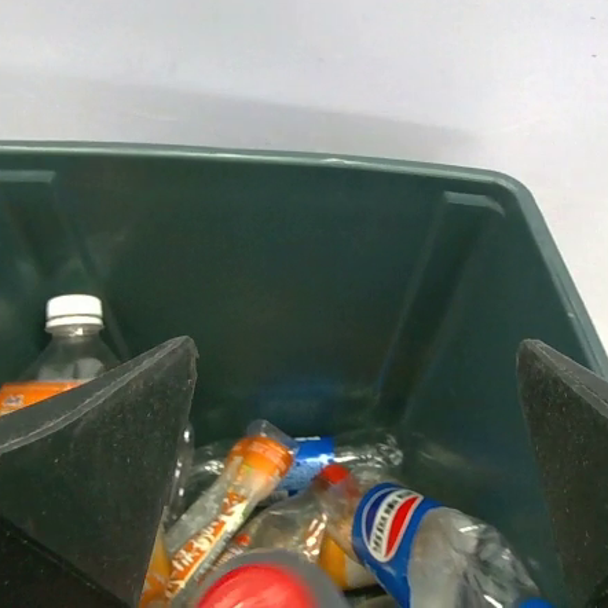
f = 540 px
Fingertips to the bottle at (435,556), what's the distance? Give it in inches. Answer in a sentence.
The Euclidean distance from the gripper fingertips to the bottle at (435,556) is 7.5 in.
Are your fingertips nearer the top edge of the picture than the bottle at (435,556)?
Yes.
